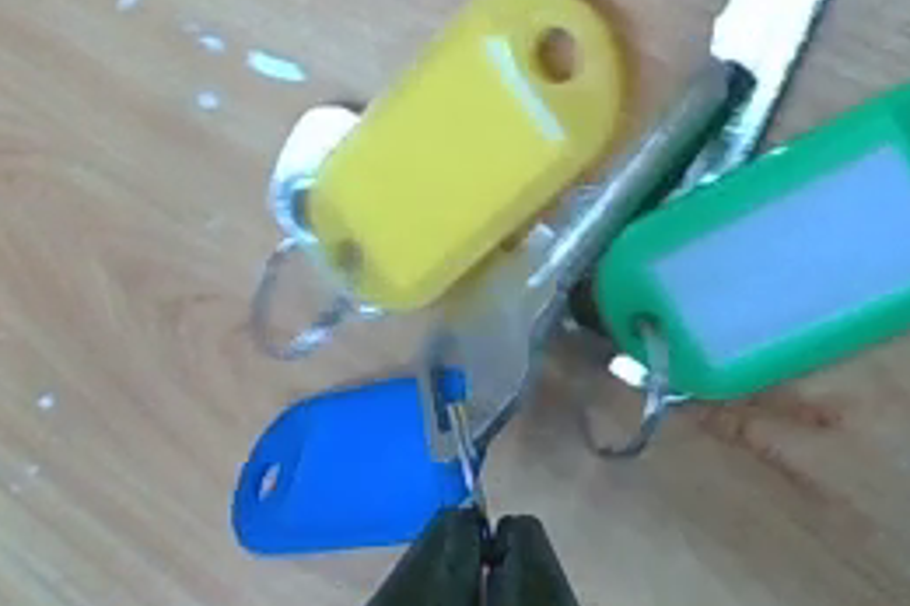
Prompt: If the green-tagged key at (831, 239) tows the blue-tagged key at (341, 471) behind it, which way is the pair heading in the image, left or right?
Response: right

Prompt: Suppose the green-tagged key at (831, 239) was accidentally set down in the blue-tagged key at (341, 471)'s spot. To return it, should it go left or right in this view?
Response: right

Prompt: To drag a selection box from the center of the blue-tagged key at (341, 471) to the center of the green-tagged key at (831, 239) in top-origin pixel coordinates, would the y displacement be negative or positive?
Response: negative

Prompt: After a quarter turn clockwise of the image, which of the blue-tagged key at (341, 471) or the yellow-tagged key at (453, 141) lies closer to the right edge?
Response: the yellow-tagged key

